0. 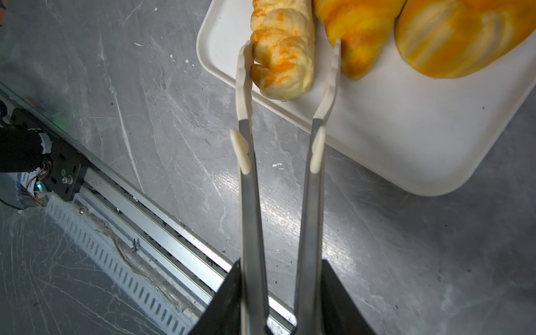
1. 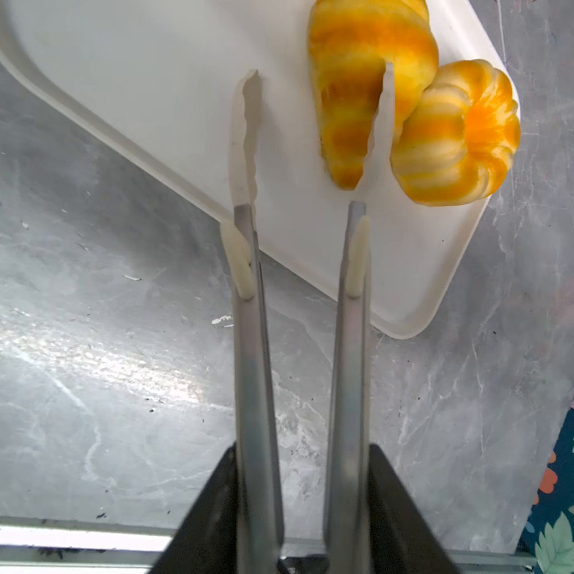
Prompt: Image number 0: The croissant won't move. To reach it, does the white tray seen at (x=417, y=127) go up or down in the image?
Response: up

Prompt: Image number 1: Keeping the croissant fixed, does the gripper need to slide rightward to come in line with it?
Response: yes

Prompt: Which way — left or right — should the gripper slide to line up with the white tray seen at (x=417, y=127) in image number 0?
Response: right

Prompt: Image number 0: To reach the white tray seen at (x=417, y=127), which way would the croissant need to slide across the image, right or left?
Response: right

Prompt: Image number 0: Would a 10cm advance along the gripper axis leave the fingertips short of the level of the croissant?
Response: yes

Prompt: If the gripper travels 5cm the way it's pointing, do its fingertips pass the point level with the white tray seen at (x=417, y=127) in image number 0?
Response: no

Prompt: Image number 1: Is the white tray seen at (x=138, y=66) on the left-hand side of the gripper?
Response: yes

